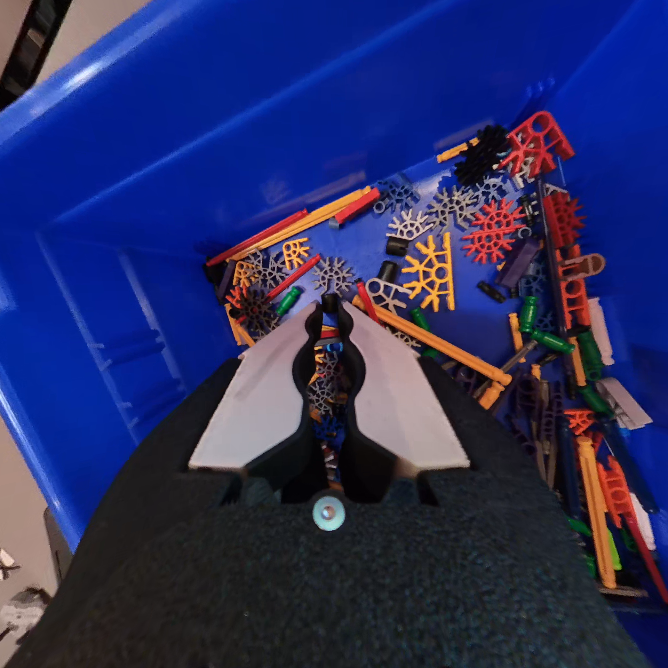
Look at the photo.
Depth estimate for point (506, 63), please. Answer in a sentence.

Point (506, 63) has a depth from the camera of 0.089 metres.

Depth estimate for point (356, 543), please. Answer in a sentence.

Point (356, 543) has a depth from the camera of 0.047 metres.

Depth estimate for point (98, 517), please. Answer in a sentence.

Point (98, 517) has a depth from the camera of 0.054 metres.

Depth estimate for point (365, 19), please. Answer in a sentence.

Point (365, 19) has a depth from the camera of 0.062 metres.

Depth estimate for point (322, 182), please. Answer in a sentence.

Point (322, 182) has a depth from the camera of 0.123 metres.

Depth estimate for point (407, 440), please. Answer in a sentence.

Point (407, 440) has a depth from the camera of 0.068 metres.

